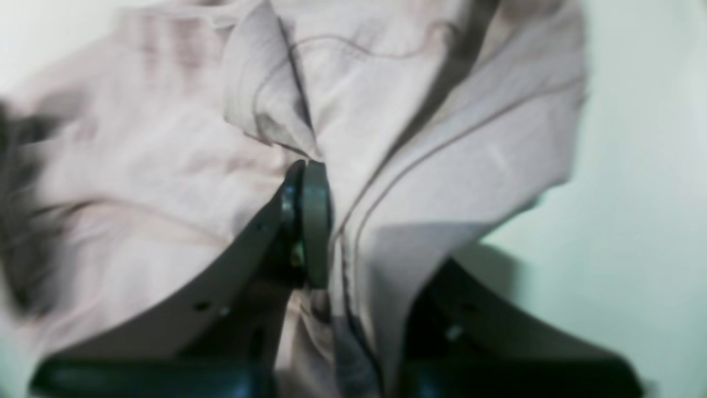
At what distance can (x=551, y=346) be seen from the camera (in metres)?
0.049

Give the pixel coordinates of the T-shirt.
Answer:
[442,166]

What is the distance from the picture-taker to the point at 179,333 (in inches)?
1.97
